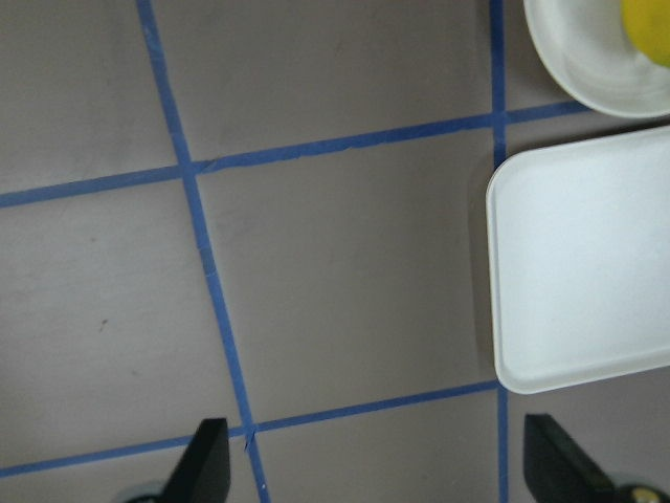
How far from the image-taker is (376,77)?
1.139ft

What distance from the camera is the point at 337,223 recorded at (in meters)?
0.384

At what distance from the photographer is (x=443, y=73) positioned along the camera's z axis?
1.151 ft

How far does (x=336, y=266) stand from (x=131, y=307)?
16.9 cm

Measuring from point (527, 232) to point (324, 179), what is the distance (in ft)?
0.567

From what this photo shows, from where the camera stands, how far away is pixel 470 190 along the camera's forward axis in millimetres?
384

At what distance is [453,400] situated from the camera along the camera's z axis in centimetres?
45.7

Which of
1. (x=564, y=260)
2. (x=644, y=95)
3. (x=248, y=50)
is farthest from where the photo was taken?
(x=564, y=260)

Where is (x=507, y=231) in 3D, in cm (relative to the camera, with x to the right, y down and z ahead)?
(13.9, -1.8, 39.7)

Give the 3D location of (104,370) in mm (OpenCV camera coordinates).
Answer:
(-196, 99, 411)

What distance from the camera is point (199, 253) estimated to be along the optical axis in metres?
0.382

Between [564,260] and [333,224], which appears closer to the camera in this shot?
[333,224]

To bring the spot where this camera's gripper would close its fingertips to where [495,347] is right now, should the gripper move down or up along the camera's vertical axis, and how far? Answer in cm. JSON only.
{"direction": "down", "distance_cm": 2.5}

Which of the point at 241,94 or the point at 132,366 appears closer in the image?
the point at 241,94

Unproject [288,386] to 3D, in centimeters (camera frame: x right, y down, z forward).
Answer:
(-4.3, 11.8, 43.4)

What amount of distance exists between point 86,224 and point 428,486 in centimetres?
40.3

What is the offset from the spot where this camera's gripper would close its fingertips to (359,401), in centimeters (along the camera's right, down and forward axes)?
(0.9, 7.9, 28.7)

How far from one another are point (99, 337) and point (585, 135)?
421 mm

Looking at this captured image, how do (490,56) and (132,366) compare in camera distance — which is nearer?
(490,56)

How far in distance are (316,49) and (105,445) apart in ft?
1.260

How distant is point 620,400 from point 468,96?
0.337 meters

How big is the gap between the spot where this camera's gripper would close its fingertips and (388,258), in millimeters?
246

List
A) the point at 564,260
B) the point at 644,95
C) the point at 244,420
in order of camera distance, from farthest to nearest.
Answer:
the point at 244,420
the point at 564,260
the point at 644,95

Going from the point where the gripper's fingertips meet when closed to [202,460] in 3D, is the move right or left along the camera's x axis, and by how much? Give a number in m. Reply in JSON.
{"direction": "left", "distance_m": 0.045}

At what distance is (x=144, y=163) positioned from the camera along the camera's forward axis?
0.354 metres

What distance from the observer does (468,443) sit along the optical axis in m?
0.478

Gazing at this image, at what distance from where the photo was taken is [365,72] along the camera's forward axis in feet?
1.134
